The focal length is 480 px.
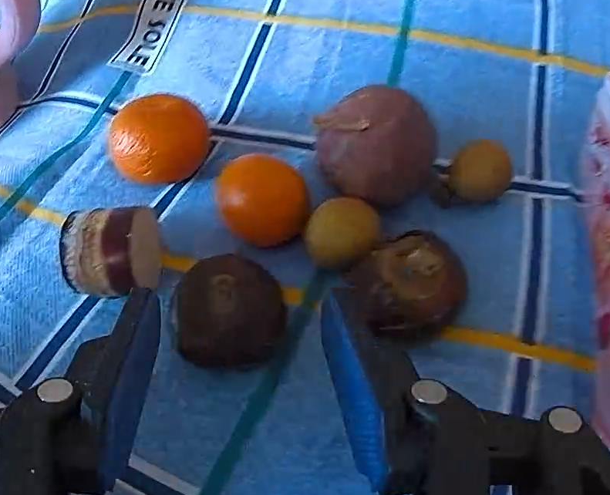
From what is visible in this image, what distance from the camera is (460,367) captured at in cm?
14.3

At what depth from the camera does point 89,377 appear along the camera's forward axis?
83 mm

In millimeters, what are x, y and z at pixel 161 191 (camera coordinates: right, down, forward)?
(-65, -25, 206)

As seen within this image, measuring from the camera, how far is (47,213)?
0.20m

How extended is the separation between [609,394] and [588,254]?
64mm

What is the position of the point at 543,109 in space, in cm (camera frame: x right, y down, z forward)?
(12.2, -6.4, 21.1)

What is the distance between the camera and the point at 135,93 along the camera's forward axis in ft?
0.83

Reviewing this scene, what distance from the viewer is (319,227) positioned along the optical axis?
164 millimetres

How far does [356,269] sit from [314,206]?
1.88 inches

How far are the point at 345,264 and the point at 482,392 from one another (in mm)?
65

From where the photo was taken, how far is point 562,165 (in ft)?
0.65

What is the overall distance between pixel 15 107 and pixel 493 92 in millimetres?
302

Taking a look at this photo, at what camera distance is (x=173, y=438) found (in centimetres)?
13.5

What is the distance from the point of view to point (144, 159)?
0.19m

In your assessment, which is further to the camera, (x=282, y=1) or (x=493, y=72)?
(x=282, y=1)

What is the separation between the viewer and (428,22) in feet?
0.76

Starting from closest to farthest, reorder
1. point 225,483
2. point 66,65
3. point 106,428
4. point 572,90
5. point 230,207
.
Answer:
point 106,428 < point 225,483 < point 230,207 < point 572,90 < point 66,65

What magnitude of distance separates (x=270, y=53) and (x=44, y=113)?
0.14m

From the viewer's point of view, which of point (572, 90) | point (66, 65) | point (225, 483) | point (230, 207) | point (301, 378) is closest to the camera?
point (225, 483)

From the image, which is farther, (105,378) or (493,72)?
(493,72)

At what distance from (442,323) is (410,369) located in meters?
0.06

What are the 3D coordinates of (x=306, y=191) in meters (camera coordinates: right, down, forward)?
(0.001, -0.021, 0.175)

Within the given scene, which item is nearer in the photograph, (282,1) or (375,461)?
(375,461)
